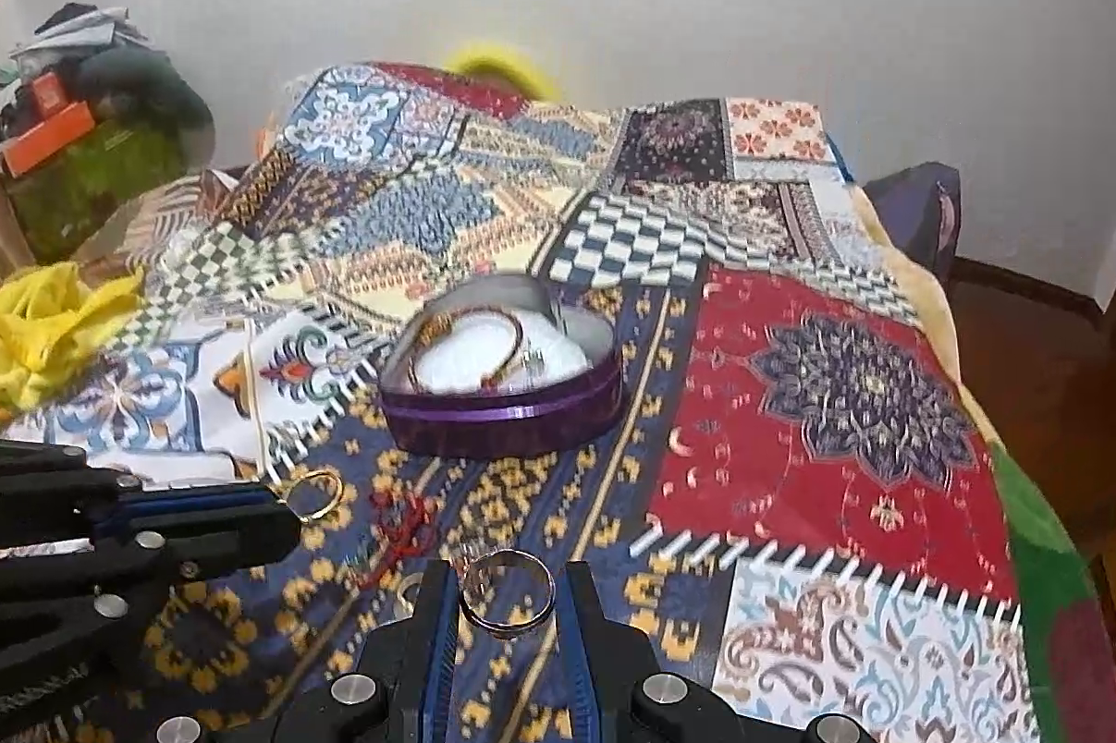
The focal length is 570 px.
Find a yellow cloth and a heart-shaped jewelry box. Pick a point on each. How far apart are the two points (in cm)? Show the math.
Yellow cloth: pixel (41, 327), depth ≈ 51.5 cm
Heart-shaped jewelry box: pixel (513, 415), depth ≈ 21.8 cm
Offset in the image plane ≈ 56.9 cm
Depth offset = 51.5 - 21.8 = 29.7 cm
Total distance = √(offset in the image plane² + depth offset²) = √(56.9² + 29.7²) = 64.2 cm
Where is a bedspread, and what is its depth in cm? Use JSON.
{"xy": [801, 506], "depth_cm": 18.4}
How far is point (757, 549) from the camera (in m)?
0.175
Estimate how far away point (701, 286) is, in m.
0.295
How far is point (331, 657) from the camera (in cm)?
17.6
